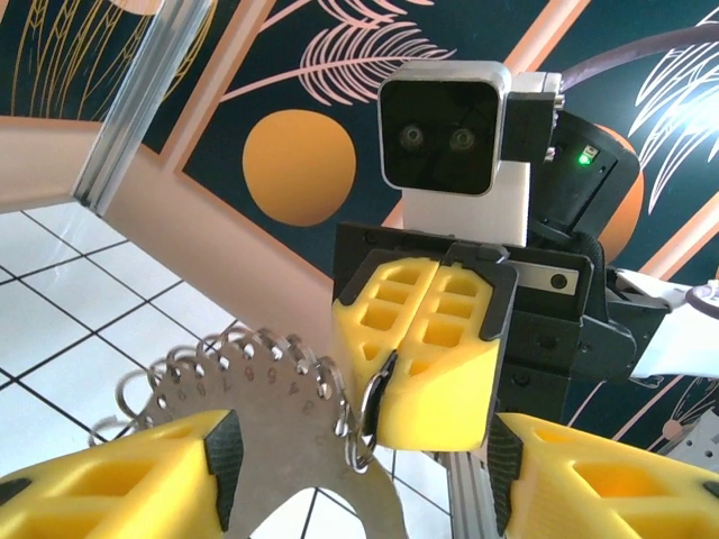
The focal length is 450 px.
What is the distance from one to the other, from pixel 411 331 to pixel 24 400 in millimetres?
402

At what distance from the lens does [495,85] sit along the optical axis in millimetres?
141

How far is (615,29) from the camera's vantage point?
577 mm

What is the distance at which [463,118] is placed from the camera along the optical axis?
14.9 centimetres

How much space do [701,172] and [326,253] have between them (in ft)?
1.805

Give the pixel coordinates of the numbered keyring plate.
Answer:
(281,414)

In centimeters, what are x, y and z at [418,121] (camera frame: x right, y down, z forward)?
(2.1, -5.3, 15.5)

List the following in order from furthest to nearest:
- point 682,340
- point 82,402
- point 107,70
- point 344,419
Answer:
point 107,70
point 82,402
point 682,340
point 344,419

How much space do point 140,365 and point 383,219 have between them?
1.284 feet

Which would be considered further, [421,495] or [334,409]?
[421,495]

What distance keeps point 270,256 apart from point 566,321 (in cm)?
60.5

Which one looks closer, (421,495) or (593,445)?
(593,445)

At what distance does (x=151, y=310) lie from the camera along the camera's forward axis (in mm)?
568

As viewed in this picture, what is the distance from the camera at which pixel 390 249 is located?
165 millimetres

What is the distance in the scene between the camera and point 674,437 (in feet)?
2.388

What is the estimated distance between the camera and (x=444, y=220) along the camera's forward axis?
0.186m

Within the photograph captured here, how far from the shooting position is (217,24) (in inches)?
25.10

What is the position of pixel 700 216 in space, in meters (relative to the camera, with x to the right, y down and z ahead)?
(0.491, -0.080, 0.629)
